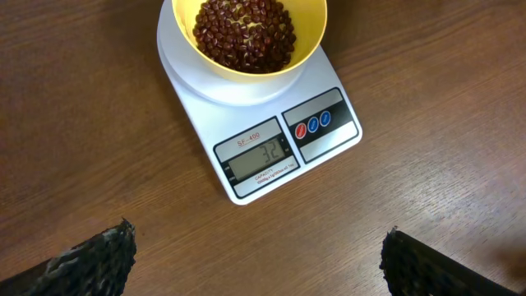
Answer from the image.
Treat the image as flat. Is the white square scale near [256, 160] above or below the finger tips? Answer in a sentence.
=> In the image, the white square scale near [256, 160] is above the finger tips.
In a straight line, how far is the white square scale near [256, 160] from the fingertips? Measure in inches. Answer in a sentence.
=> It's 6.3 in.
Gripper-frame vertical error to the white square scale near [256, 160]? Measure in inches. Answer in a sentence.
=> It's 2.0 in down.
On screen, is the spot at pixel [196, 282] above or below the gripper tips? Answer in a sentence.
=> The spot at pixel [196, 282] appears below the gripper tips in the frame.
